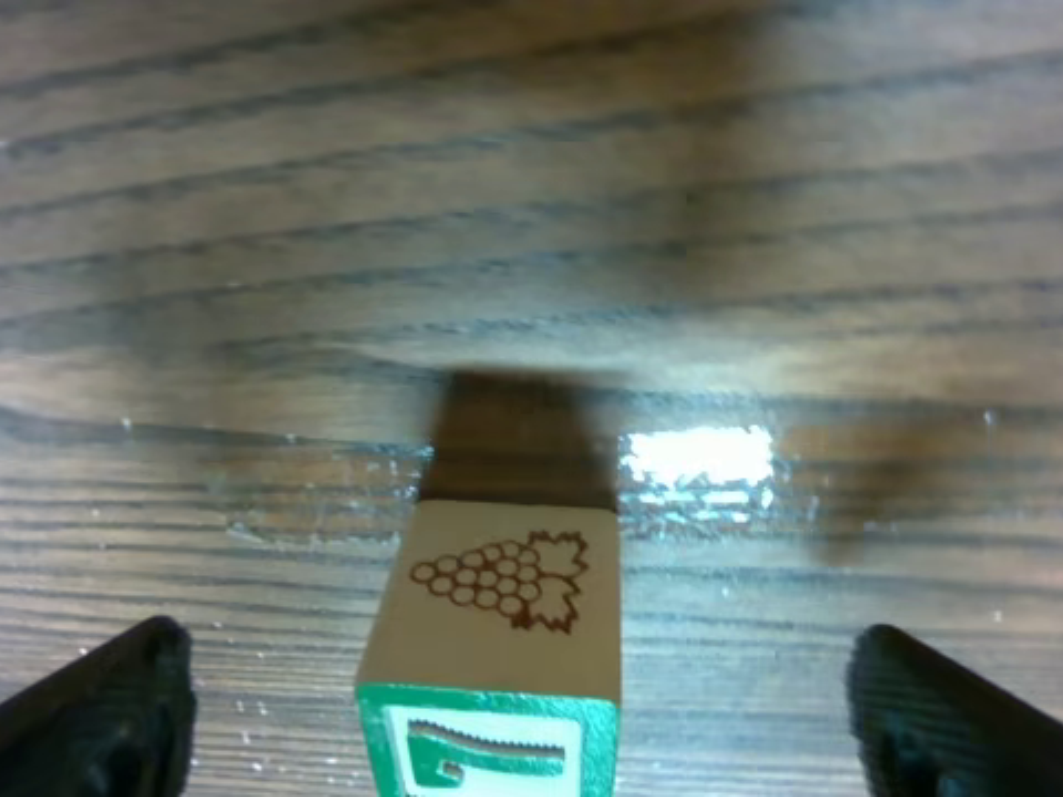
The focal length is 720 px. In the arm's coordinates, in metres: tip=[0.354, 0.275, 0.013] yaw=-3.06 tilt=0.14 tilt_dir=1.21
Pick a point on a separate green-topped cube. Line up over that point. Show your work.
Separate green-topped cube: pixel (488, 674)
Going straight down, the gripper lands at: (536, 659)
Offset right in the picture ≈ -0.005 m
Offset up in the picture ≈ 0.014 m, after correcting for the viewing angle (in raw pixels, the point is below the landing spot)
Picture right, in the arm's axes = (cos(yaw), sin(yaw)) = (cos(-3.06), sin(-3.06)) = (-0.997, -0.082)
Picture up, in the arm's axes = (-sin(yaw), cos(yaw)) = (0.082, -0.997)
Move = offset right × picture right + offset up × picture up = -0.005 × (-0.997, -0.082) + 0.014 × (0.082, -0.997) = (0.006, -0.014) m
Target = tip + move = (0.354, 0.275) + (0.006, -0.014) = (0.360, 0.261) m
Distance to move = √(0.006² + (-0.014)²) = 0.015 m
Lined up before moving (within 0.02 m)? 0.015 < 0.02, so yes
